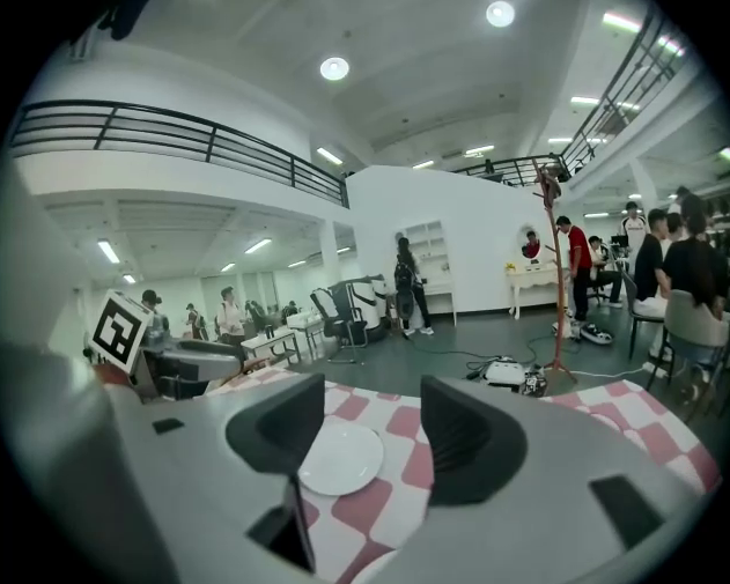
**Question:** Where along the depth axis is pixel (312,199), counting from the camera?
**Answer:** 3.03 m

**Question:** Would you say pixel (477,263) sits under 6 m away from the camera? Yes or no?
**Answer:** yes

**Question:** Which is farther away in this picture, pixel (503,266) or pixel (326,363)?
**Answer:** pixel (503,266)

**Question:** Camera distance of pixel (226,389)?
**Answer:** 0.50 m

**Question:** Work out how far pixel (503,266) is from pixel (326,363).
**Answer:** 3.39 m

**Question:** the camera and pixel (478,318) more than 6 m apart? Yes or no?
**Answer:** no

**Question:** Quick one: depth of pixel (332,349)?
**Answer:** 2.81 m

**Question:** What distance is there between pixel (477,263) and pixel (312,199)?
**Answer:** 3.30 m

